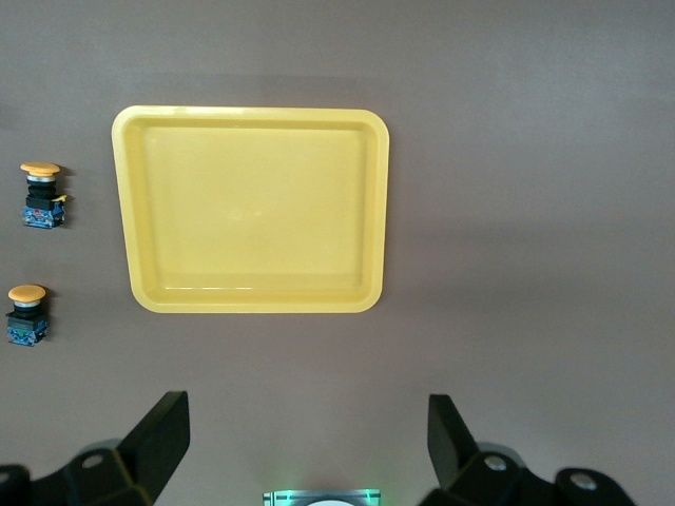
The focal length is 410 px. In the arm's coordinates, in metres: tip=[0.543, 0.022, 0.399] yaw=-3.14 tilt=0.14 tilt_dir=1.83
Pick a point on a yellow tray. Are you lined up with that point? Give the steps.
Yellow tray: at (254, 206)
Spot straight below the gripper: (318, 225)
Gap right in the image ≈ -0.084 m
Gap up in the image ≈ 0.029 m
Image right, in the arm's axes = (cos(yaw), sin(yaw)) = (cos(-3.14), sin(-3.14)) = (-1.000, -0.002)
Image up, in the arm's axes = (-sin(yaw), cos(yaw)) = (0.002, -1.000)
Move = gap right * image right + gap up * image up = -0.084 * (-1.000, -0.002) + 0.029 * (0.002, -1.000) = (0.084, -0.029) m
New position = tip + move = (0.543, 0.022) + (0.084, -0.029) = (0.627, -0.007) m
Length of the move = sqrt(0.084^2 + (-0.029)^2) = 0.089 m
Lined up (within 0.02 m)? 0.089 >= 0.02, so no
